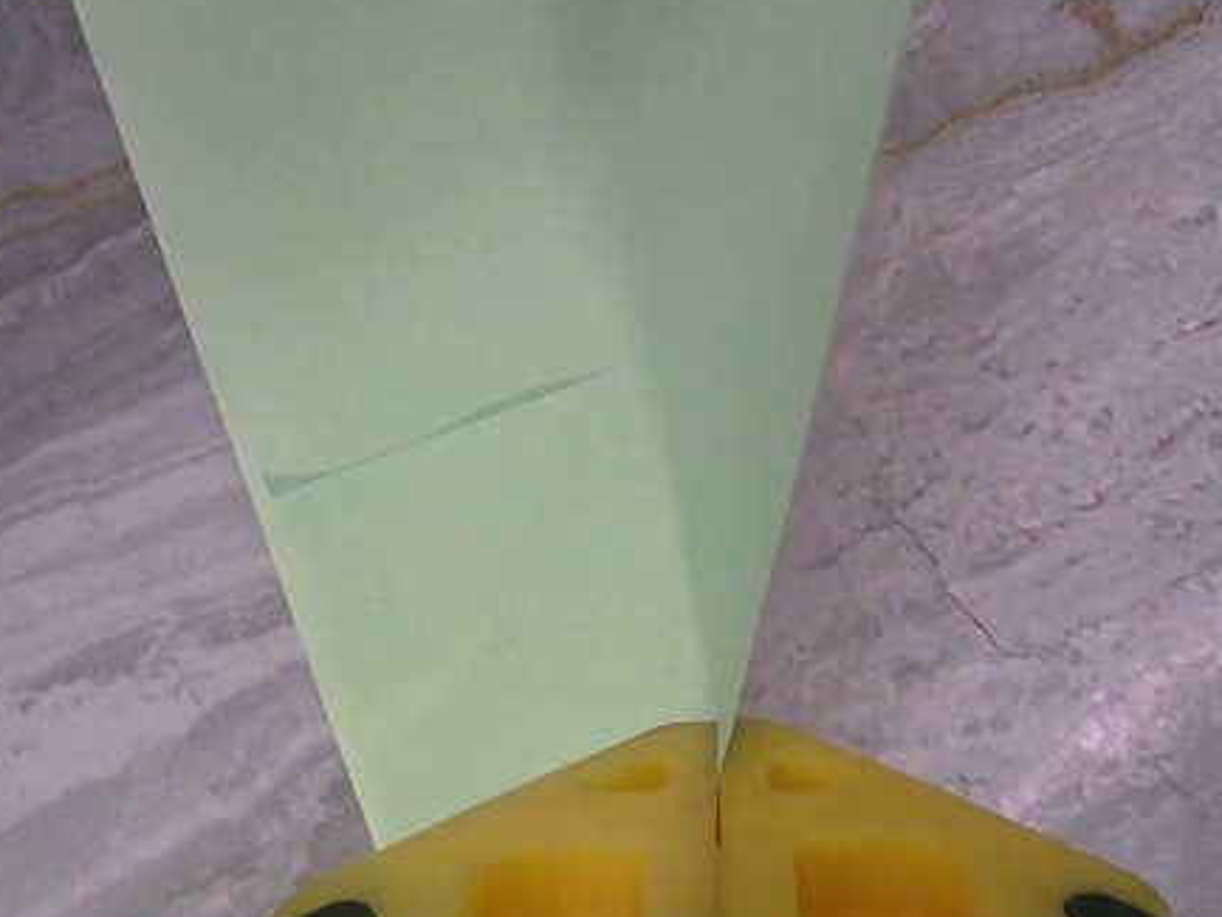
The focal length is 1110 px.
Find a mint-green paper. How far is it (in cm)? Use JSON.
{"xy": [495, 1], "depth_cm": 11.8}
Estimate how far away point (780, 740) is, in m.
0.085
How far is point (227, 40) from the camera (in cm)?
11.5
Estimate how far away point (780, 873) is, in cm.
6.7
